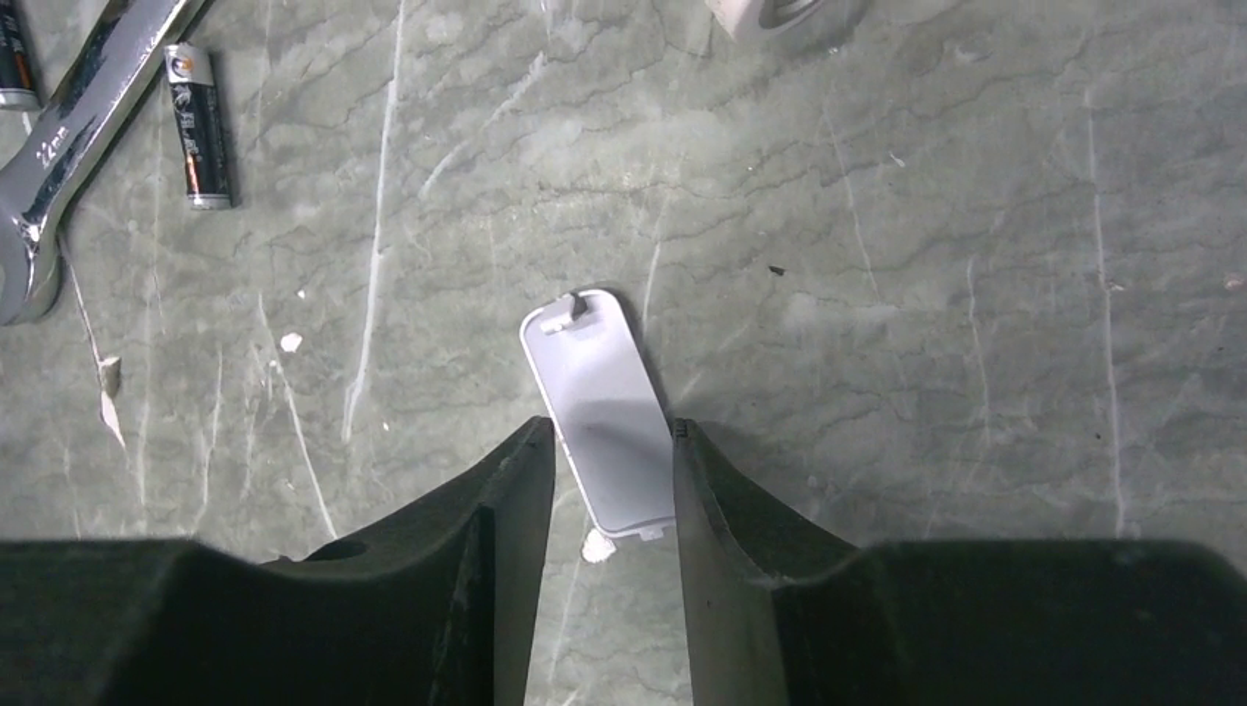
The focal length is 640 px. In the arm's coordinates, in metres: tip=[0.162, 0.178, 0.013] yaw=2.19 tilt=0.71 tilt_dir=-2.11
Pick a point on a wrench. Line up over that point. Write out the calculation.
Wrench: pixel (93, 102)
Spot straight below the gripper: (620, 421)
Gap right in the picture ≈ -0.155 m
Gap up in the picture ≈ 0.079 m
Picture right, in the arm's axes = (cos(yaw), sin(yaw)) = (cos(2.19), sin(2.19)) = (-0.580, 0.814)
Picture up, in the arm's axes = (-sin(yaw), cos(yaw)) = (-0.814, -0.580)
Move = gap right * picture right + gap up * picture up = -0.155 * (-0.580, 0.814) + 0.079 * (-0.814, -0.580) = (0.026, -0.172) m
Target = tip + move = (0.162, 0.178) + (0.026, -0.172) = (0.188, 0.006) m
Distance to move = sqrt(0.026^2 + (-0.172)^2) = 0.174 m
Lined up already (within 0.02 m)? 0.174 >= 0.02, so no
